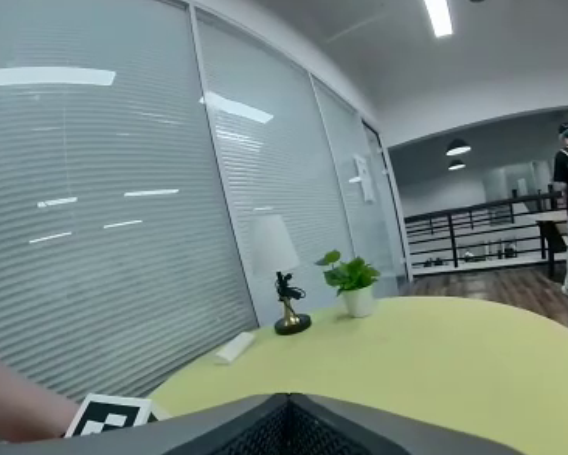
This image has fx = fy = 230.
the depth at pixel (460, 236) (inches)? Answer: 124.0 inches.
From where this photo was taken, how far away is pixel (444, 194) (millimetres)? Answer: 3505 millimetres.
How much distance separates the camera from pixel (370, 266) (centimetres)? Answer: 73.0 centimetres.
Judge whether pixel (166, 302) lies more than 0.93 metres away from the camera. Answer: No.
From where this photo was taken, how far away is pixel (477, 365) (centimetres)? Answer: 29.0 centimetres.
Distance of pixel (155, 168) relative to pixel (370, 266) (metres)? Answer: 0.782 metres.
